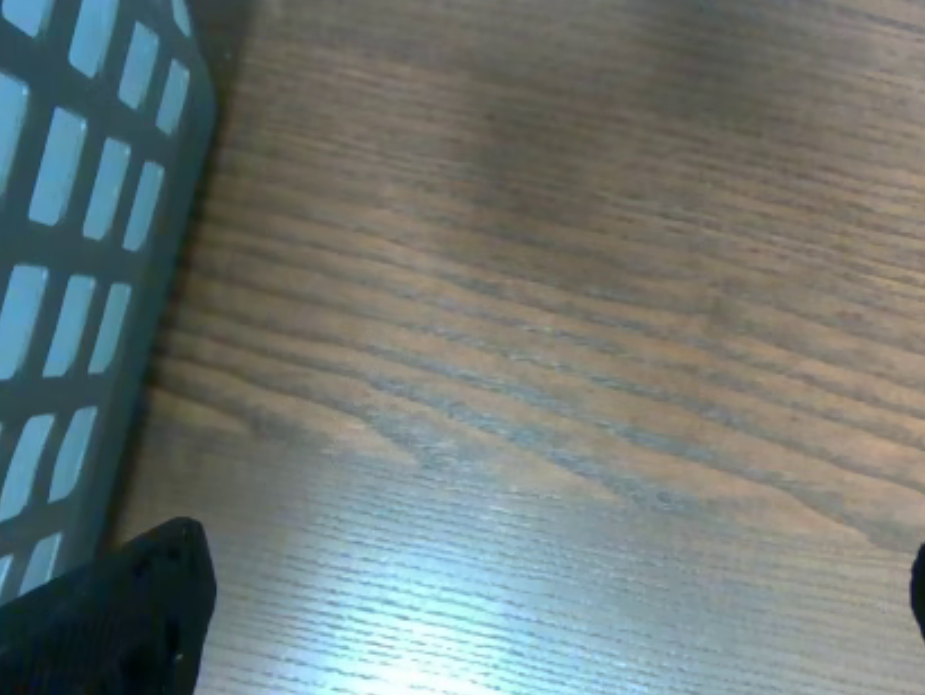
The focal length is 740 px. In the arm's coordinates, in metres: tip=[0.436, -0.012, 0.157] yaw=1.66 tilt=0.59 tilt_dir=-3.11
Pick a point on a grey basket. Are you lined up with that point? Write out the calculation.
Grey basket: pixel (25, 93)
Spot straight below the gripper: (541, 457)
Error right in the picture ≈ -0.109 m
Error up in the picture ≈ 0.082 m
Picture right, in the arm's axes = (cos(yaw), sin(yaw)) = (cos(1.66), sin(1.66)) = (-0.089, 0.996)
Picture up, in the arm's axes = (-sin(yaw), cos(yaw)) = (-0.996, -0.089)
Move = error right × picture right + error up × picture up = -0.109 × (-0.089, 0.996) + 0.082 × (-0.996, -0.089) = (-0.072, -0.116) m
New position = tip + move = (0.436, -0.012) + (-0.072, -0.116) = (0.364, -0.128) m
Length of the move = √((-0.072)² + (-0.116)²) = 0.137 m
Lined up (within 0.02 m)? 0.137 ≥ 0.02, so no
